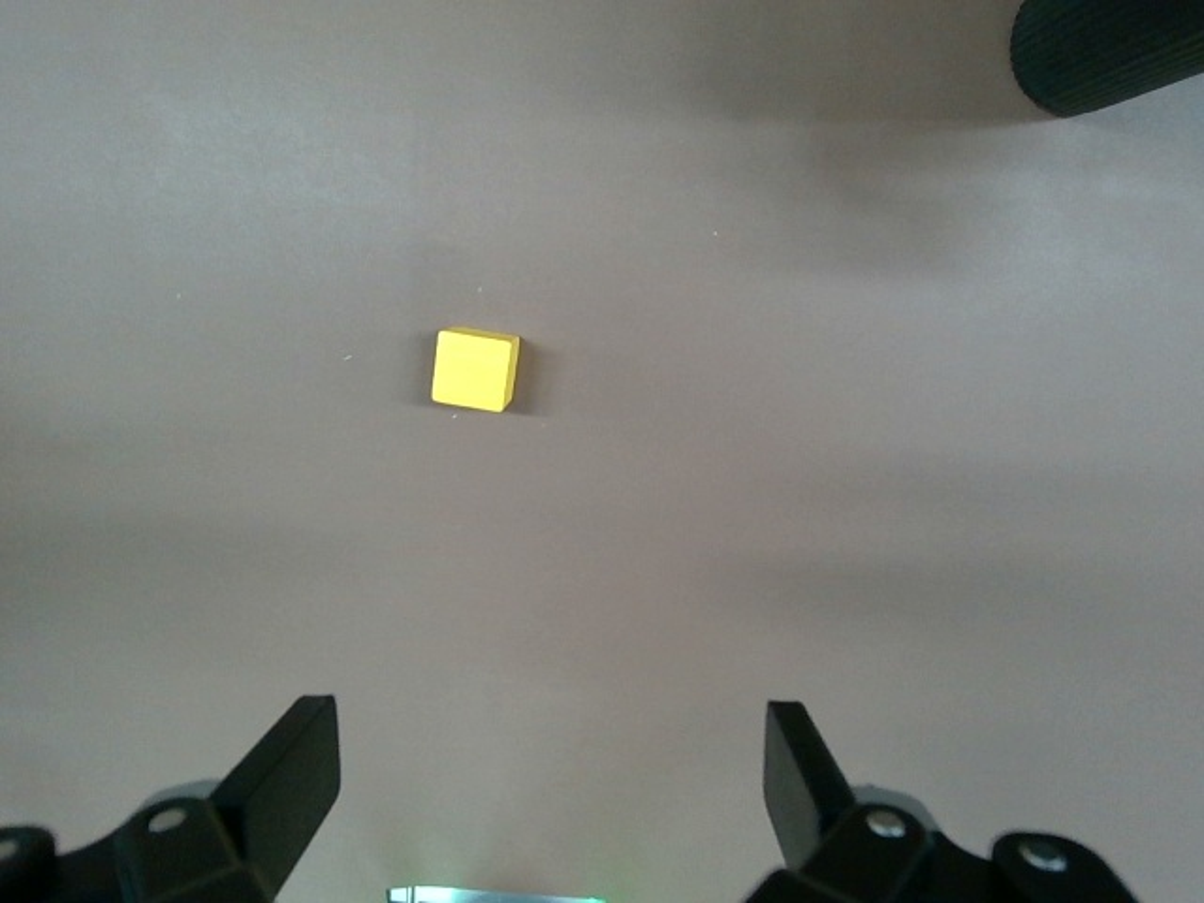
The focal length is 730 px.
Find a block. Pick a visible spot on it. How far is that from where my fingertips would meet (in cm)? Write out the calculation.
Where the fingertips would meet: at (558, 719), depth ~ 16.4 cm
Block: at (475, 369), depth ~ 49.4 cm
Forward = object depth - fingertip depth = 49.4 - 16.4 = 33.0 cm
Right of the fingertips ~ -7.8 cm
Down from the fingertips ~ -11.7 cm
Straight-line distance = sqrt(forward**2 + right**2 + down**2) = sqrt(33.0**2 + (-7.8)**2 + (-11.7)**2) = 35.9 cm
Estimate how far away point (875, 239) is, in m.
0.516
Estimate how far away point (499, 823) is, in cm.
63.6
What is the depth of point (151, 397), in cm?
55.2
